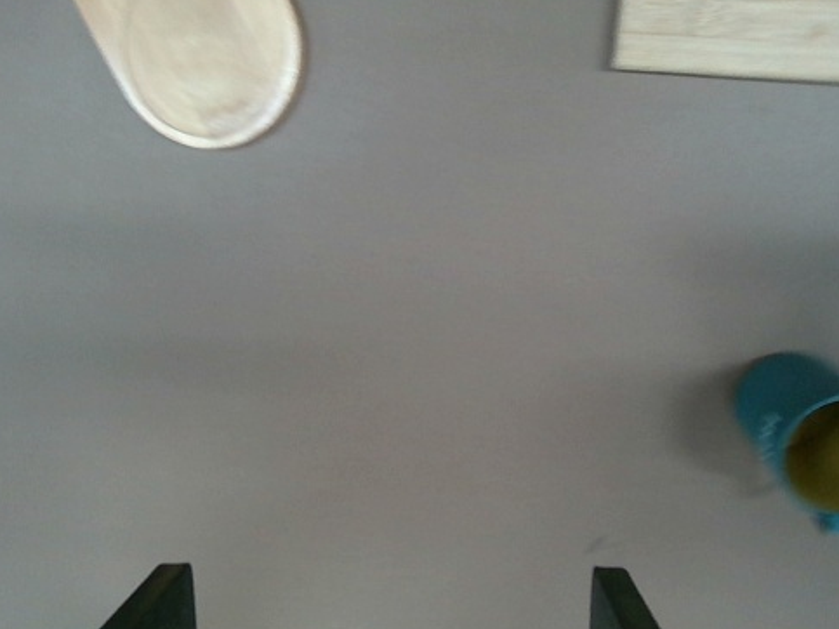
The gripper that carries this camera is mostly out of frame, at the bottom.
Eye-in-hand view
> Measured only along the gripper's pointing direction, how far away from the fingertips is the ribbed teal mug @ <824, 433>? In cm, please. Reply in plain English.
The fingertips would draw even with the ribbed teal mug @ <824, 433> after a forward move of 31.2 centimetres.
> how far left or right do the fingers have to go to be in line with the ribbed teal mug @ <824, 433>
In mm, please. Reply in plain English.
To be in line with the ribbed teal mug @ <824, 433>, the fingertips should slide 288 millimetres to the right.
